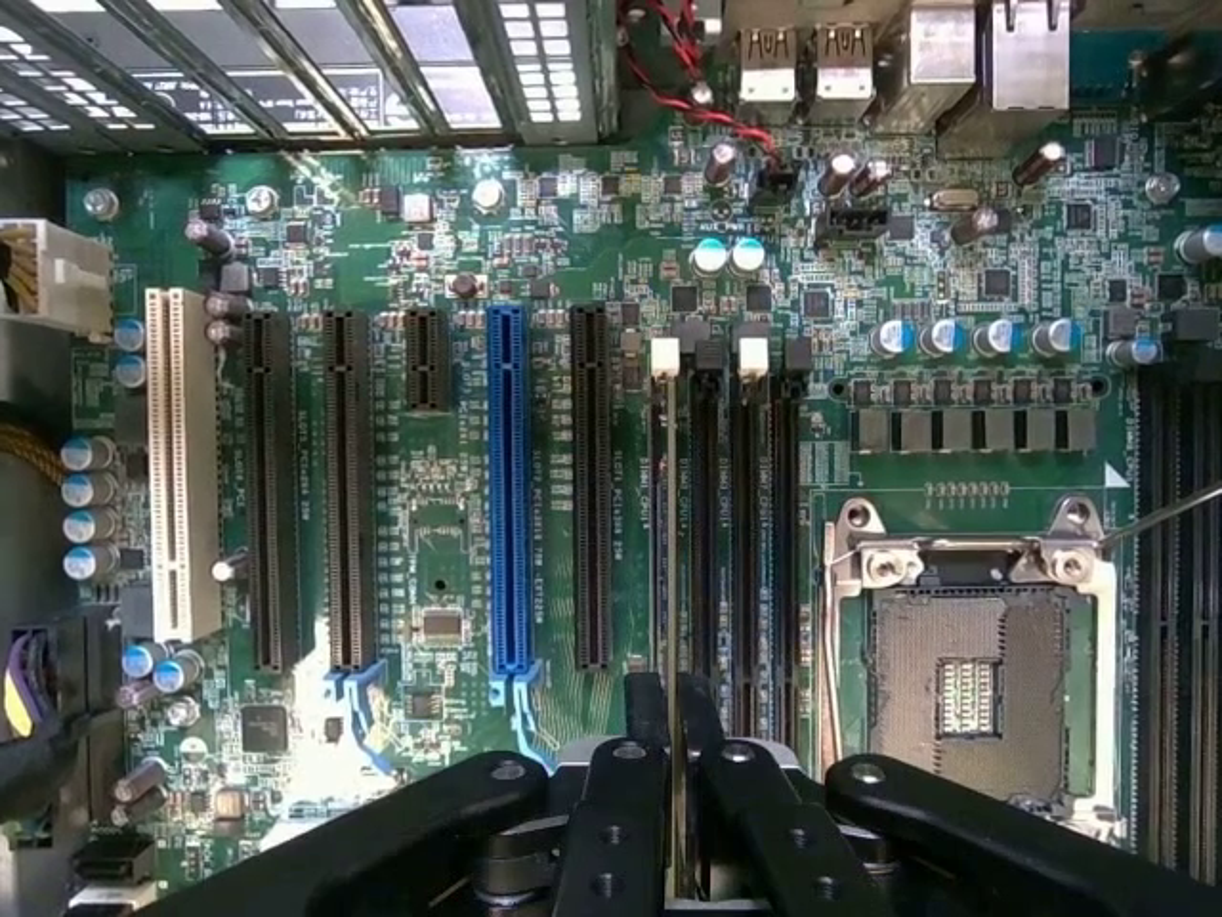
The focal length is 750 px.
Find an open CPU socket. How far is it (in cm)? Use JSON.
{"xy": [965, 667], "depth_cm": 19.0}
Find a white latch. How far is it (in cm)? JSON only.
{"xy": [667, 356], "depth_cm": 17.4}
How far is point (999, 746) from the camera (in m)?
0.190
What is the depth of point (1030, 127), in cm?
17.0
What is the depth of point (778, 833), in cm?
8.5
